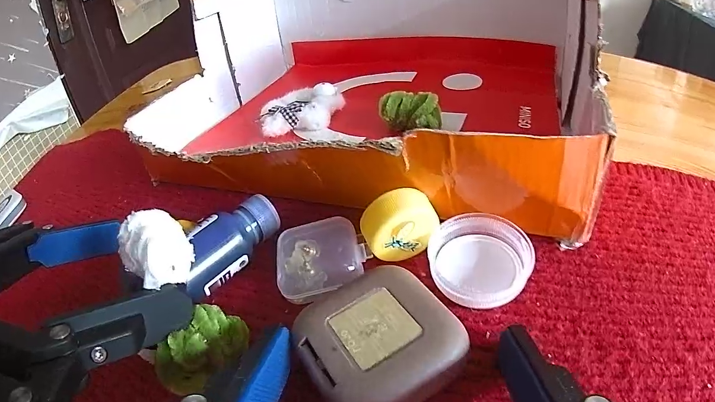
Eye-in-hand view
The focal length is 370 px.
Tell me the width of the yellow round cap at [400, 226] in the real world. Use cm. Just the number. 2.9
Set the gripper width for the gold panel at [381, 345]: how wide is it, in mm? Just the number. 22
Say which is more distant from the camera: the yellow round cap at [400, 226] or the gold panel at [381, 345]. yellow round cap
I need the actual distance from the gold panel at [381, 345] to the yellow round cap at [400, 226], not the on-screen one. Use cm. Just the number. 4.7
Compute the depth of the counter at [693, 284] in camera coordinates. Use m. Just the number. 0.122
